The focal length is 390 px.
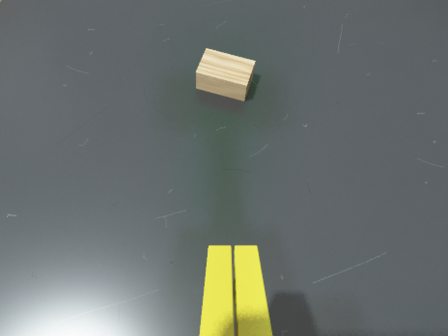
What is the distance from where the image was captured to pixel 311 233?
0.212 m

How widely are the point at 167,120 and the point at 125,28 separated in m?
0.084

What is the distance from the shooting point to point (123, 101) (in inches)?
9.72

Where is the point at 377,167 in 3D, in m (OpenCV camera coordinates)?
(0.091, 0.000, 0.233)

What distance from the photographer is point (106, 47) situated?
10.52 inches

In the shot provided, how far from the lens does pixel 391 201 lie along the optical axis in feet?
0.732

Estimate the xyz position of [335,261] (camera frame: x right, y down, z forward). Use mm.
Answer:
(58, 49, 205)

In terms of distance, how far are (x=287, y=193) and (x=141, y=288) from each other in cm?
9.4

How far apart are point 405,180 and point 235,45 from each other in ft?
0.467

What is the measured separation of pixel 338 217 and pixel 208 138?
0.088m

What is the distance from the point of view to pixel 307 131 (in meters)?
0.243

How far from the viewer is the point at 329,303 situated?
0.195 m

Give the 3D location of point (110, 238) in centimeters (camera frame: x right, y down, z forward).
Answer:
(-5.9, 3.7, 20.5)

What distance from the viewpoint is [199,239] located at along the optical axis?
0.207 metres

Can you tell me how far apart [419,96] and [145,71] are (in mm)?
182

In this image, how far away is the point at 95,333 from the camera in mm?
184

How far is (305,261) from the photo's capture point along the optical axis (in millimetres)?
205
